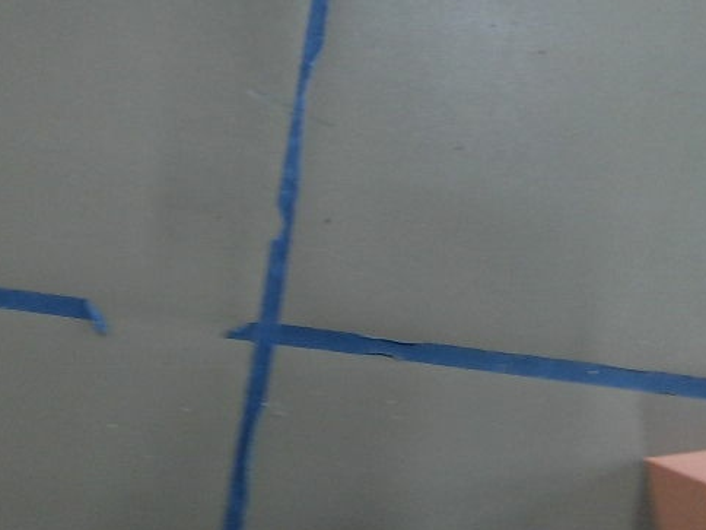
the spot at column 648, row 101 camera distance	33.3 cm
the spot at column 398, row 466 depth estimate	31.9 cm
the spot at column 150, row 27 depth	34.5 cm
